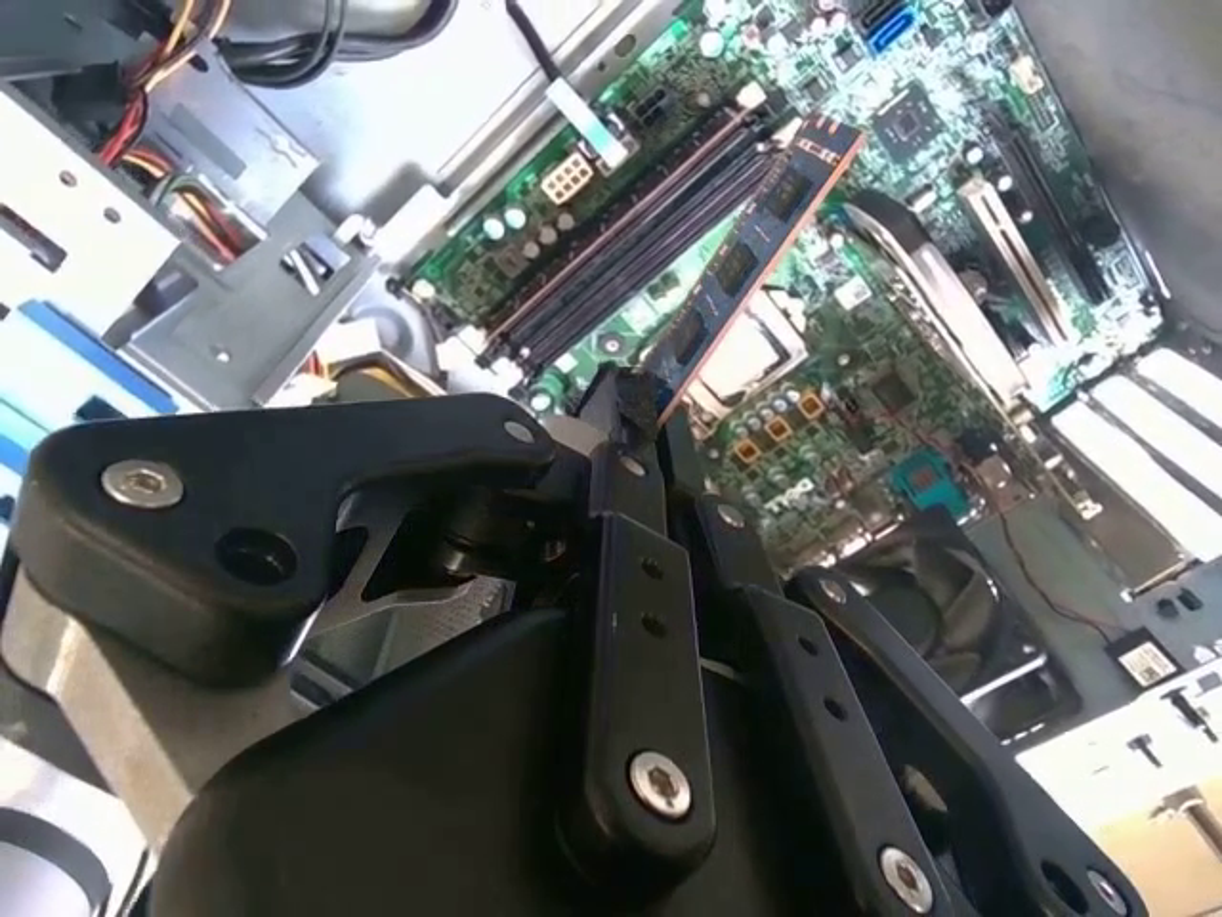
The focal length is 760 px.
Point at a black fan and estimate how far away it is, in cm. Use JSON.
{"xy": [927, 577], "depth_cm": 30.8}
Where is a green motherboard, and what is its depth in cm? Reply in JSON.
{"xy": [854, 425], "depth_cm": 36.2}
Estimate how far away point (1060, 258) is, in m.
0.315
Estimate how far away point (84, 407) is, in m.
0.182
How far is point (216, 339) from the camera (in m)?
0.213
